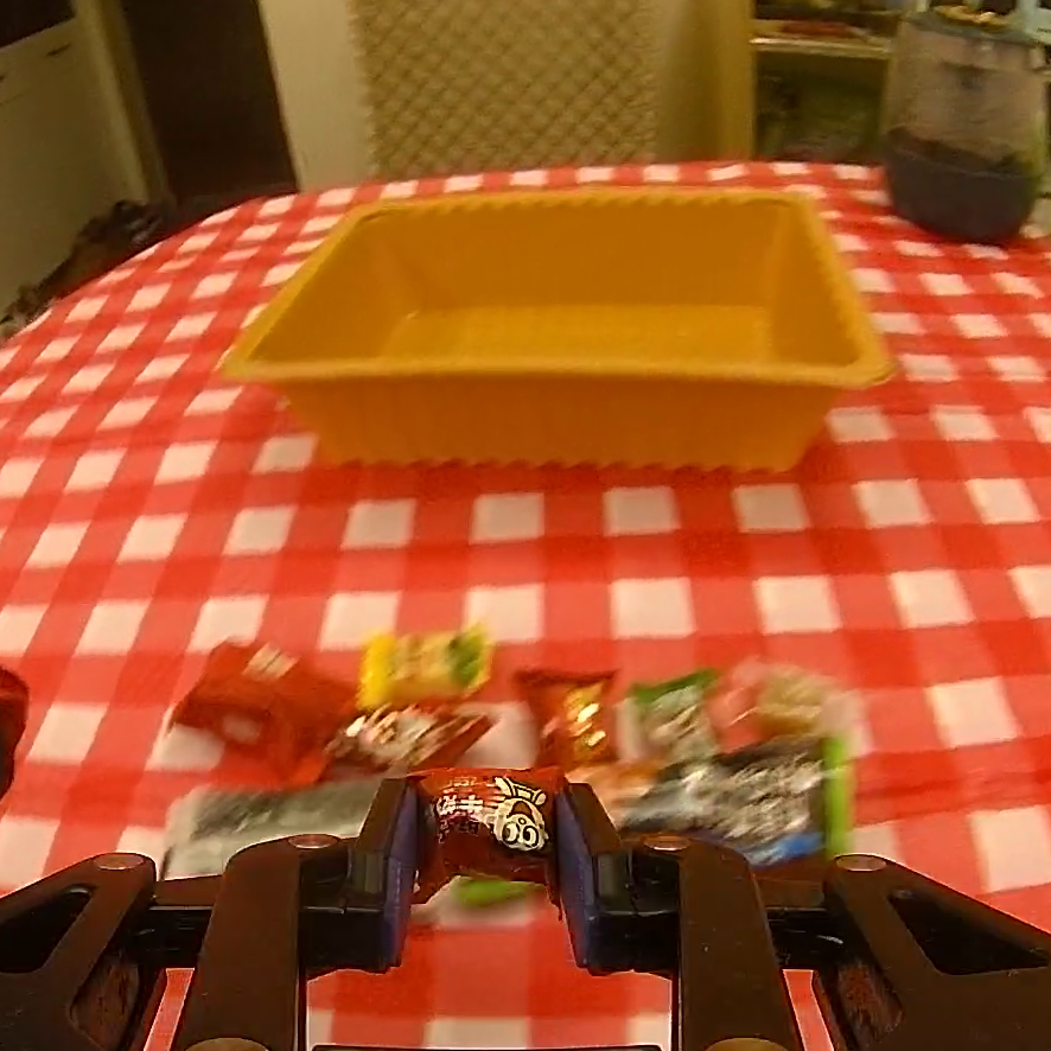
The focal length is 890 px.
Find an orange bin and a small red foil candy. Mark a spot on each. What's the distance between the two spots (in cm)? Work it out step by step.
Orange bin: at (590, 325), depth ≈ 47.7 cm
Small red foil candy: at (484, 817), depth ≈ 12.5 cm
Offset in the image plane ≈ 19.0 cm
Depth offset = 47.7 - 12.5 = 35.2 cm
Total distance = sqrt(offset in the image plane^2 + depth offset^2) = sqrt(19.0^2 + 35.2^2) = 40.0 cm
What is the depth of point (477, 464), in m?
0.395
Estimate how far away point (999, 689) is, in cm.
27.4
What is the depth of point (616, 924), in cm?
9.1
